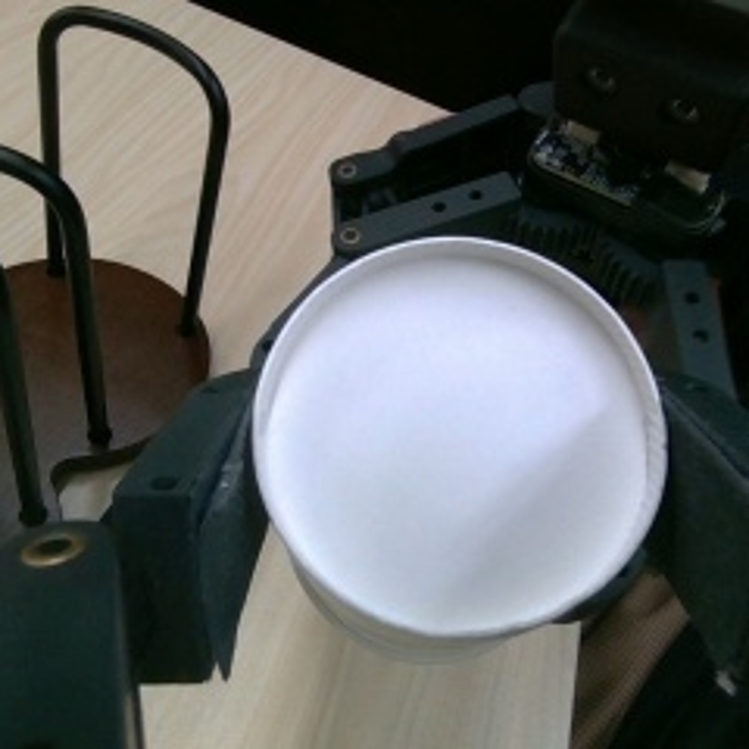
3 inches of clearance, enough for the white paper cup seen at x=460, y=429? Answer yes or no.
yes

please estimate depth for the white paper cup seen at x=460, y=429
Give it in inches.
approx. 3.3 inches

